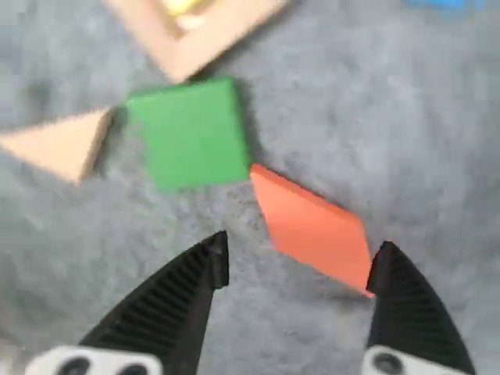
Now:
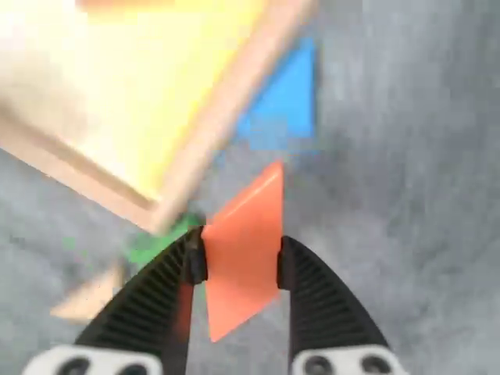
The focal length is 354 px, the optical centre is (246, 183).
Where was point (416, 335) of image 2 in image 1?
hidden
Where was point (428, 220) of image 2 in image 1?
out of view
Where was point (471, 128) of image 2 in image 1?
out of view
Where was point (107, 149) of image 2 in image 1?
out of view
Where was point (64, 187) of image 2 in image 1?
out of view
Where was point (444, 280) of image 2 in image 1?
[472, 284]
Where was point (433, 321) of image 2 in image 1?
hidden
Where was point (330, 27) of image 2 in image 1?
out of view
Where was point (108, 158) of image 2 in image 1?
out of view
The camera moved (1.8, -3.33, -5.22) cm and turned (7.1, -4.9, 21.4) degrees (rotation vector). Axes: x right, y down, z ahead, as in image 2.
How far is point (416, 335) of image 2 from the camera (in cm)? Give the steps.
Match in image 1: hidden, so can't triangulate
Estimated depth: about 21.3 cm
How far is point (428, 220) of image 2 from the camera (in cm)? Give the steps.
Match in image 1: out of view, so can't triangulate
Estimated depth: about 18.4 cm
